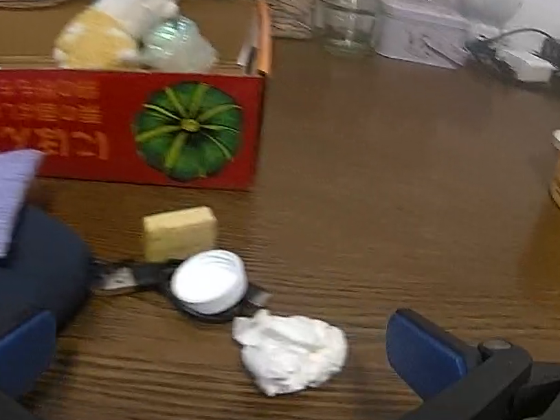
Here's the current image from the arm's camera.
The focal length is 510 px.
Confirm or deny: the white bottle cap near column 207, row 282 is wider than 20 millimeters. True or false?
True

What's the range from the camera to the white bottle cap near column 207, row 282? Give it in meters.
Around 0.206 meters

